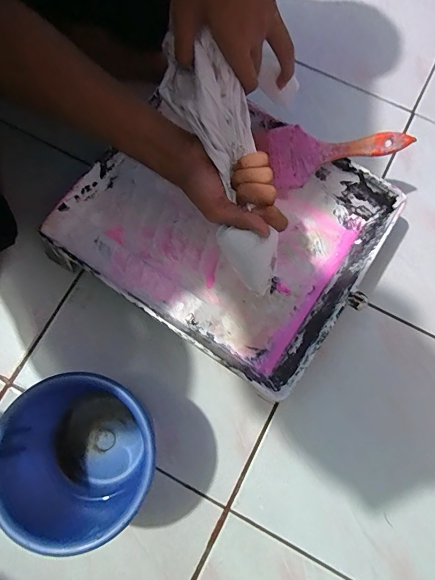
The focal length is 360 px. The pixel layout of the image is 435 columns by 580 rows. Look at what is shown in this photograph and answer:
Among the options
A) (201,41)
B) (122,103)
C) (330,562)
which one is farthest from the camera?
(330,562)

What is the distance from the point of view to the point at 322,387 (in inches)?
17.74

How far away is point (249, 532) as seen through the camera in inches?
16.34

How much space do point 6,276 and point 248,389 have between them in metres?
0.35

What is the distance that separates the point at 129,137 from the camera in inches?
14.28

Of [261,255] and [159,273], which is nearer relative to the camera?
[261,255]

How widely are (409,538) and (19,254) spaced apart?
591mm

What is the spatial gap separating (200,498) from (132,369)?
170mm

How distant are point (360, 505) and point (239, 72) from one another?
1.570ft

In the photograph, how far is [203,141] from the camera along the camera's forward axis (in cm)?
34.8

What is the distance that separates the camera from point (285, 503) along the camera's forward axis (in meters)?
0.42

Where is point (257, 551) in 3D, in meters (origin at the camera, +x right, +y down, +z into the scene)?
(0.045, 0.297, 0.411)

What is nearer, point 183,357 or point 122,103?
point 122,103

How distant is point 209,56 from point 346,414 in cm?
41.4

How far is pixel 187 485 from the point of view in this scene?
1.395ft

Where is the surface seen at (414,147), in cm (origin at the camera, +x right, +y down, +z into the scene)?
(28.9, -20.9, 53.2)

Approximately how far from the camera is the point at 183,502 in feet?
1.39

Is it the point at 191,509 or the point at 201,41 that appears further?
the point at 191,509

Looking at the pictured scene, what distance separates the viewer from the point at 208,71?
1.039 ft

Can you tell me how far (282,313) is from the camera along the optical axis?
469 mm

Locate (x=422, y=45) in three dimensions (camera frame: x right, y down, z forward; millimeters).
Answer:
(324, -387, 573)

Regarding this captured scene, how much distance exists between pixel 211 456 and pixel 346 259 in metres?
0.30

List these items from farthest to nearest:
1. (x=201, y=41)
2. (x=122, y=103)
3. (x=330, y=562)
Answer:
(x=330, y=562)
(x=122, y=103)
(x=201, y=41)
